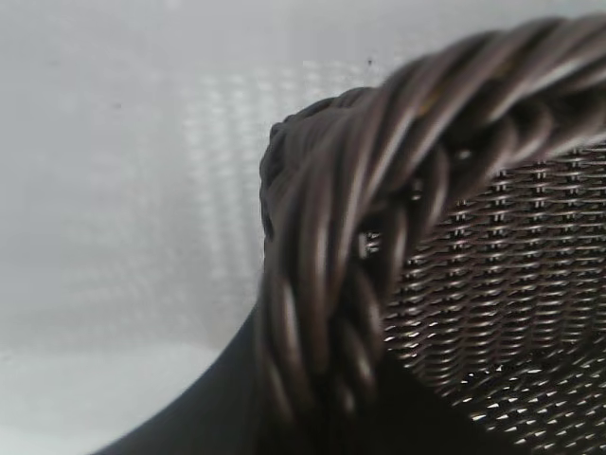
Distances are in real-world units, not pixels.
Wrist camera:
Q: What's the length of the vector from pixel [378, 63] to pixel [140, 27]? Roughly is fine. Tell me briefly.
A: About 100 mm apart.
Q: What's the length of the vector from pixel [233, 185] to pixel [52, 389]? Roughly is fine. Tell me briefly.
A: About 105 mm apart.
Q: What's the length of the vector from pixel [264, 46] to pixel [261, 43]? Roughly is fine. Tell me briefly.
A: About 2 mm apart.
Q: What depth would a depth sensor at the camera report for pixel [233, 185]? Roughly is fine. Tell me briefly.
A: It's about 201 mm away.
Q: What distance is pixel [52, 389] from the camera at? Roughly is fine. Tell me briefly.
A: Pixel [52, 389] sits about 191 mm away.
